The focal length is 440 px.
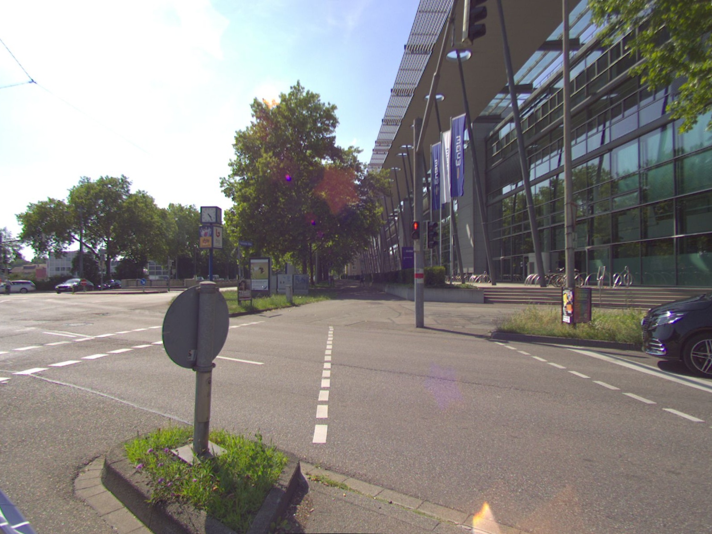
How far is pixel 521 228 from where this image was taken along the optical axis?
136 ft

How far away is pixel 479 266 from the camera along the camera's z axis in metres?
51.1

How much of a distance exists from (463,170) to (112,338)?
20.6 meters

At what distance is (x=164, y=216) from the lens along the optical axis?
7790cm

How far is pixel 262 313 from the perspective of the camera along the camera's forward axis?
18551 millimetres

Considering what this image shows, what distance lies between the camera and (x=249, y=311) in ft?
60.0

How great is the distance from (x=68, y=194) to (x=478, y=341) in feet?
232

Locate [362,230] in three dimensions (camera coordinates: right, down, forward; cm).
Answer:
(50, -286, 3565)

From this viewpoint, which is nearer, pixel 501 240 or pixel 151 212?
pixel 501 240

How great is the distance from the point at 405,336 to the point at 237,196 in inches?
1106

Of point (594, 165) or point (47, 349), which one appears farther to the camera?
point (594, 165)

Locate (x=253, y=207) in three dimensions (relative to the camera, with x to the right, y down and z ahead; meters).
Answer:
(-8.19, -4.64, 35.07)

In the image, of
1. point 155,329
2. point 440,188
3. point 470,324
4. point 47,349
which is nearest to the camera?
point 47,349

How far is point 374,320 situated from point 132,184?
220 ft

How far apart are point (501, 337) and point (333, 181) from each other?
27.3m

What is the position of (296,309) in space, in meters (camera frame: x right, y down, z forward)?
(-2.74, 1.88, 20.33)

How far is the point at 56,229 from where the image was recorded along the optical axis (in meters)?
58.9

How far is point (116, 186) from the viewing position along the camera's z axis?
2683 inches

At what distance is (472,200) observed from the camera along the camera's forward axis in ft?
167

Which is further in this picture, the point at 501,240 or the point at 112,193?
the point at 112,193

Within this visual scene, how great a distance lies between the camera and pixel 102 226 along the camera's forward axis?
64.4m

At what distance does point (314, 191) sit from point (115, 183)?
144 feet

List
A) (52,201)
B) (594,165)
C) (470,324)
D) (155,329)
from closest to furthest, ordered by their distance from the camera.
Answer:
(155,329), (470,324), (594,165), (52,201)
